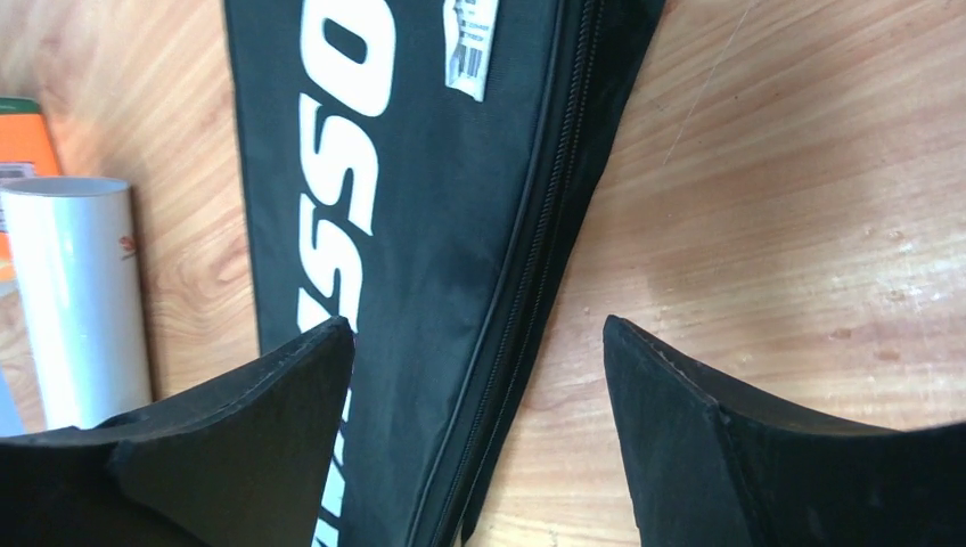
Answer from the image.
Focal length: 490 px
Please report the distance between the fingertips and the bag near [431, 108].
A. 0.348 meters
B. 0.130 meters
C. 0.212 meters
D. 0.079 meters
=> D.
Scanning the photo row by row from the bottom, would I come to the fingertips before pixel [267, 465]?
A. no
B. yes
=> A.
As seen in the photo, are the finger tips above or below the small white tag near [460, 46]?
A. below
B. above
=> A.
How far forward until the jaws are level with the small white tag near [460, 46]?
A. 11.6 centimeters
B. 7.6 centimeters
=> B.
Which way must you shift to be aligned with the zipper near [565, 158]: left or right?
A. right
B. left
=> A.
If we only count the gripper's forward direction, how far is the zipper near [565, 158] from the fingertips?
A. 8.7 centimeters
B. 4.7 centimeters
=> B.
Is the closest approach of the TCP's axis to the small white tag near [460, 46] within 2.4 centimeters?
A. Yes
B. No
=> B.
